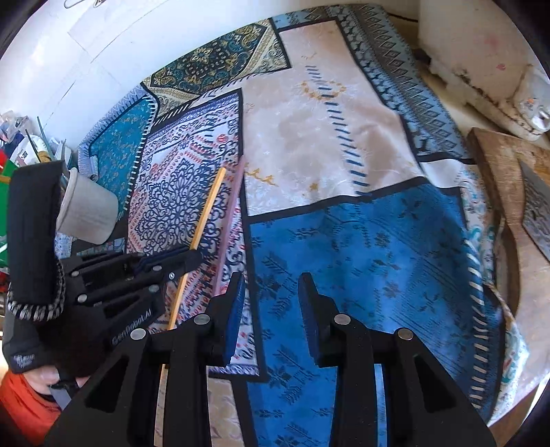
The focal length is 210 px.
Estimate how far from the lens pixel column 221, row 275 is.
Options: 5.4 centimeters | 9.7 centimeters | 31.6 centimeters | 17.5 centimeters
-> 17.5 centimeters
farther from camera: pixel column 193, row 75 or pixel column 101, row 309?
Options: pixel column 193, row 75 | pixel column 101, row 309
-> pixel column 193, row 75
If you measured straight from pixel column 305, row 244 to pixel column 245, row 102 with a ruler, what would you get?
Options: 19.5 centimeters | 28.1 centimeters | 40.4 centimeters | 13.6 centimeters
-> 19.5 centimeters
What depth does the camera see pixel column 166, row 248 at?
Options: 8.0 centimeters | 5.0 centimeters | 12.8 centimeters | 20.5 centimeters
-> 20.5 centimeters
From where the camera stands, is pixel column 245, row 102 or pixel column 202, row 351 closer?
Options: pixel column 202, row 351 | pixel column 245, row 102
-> pixel column 202, row 351
